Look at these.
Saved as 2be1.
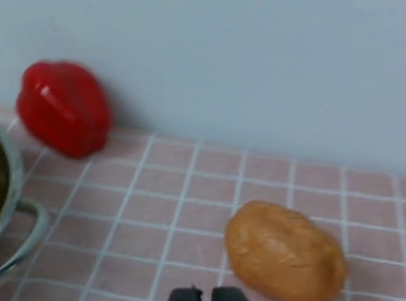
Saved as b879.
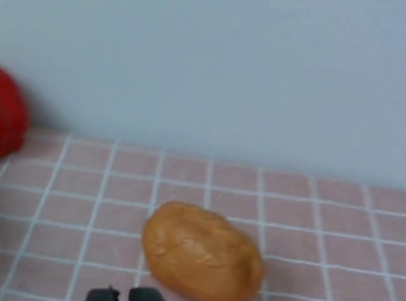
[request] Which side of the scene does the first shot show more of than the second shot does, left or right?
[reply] left
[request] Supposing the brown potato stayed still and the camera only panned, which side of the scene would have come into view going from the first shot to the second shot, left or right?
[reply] right
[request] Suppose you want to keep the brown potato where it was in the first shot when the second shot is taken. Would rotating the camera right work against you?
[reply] yes
